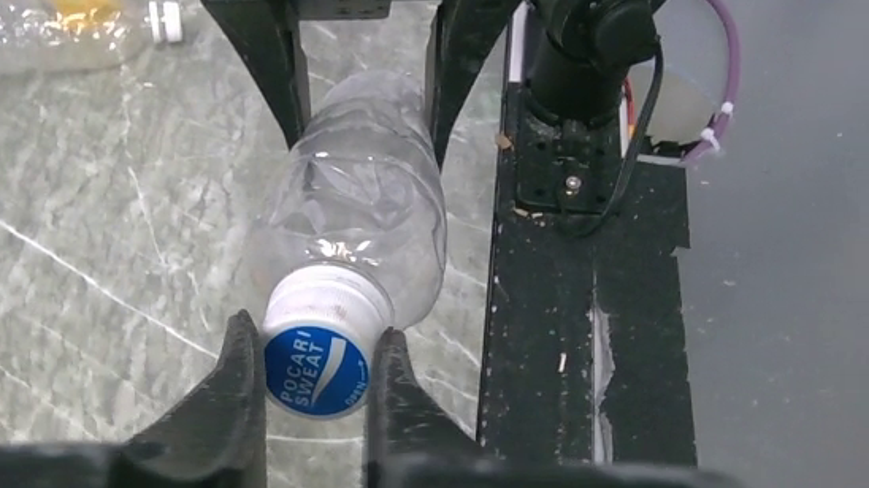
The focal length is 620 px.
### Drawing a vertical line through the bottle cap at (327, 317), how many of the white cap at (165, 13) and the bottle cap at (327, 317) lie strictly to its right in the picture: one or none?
none

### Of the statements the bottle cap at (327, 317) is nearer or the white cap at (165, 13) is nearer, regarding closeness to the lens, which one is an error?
the white cap is nearer

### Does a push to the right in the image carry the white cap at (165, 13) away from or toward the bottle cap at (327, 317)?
toward

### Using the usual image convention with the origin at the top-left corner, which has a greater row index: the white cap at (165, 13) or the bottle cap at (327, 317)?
the bottle cap

